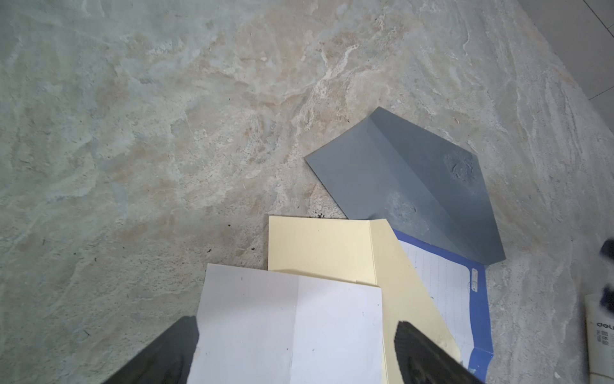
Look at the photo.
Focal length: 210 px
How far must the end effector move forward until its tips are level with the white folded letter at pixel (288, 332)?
6.2 centimeters.
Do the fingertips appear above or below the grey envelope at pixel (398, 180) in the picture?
Below.
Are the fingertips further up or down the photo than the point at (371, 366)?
Up.
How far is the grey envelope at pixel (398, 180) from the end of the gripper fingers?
22.5 centimeters.
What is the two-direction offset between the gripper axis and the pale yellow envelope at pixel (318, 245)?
2.5 centimeters right, 4.5 centimeters down.
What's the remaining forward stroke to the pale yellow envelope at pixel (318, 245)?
11.6 centimeters.
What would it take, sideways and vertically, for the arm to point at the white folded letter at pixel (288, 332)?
0.5 centimeters left, 9.3 centimeters down.
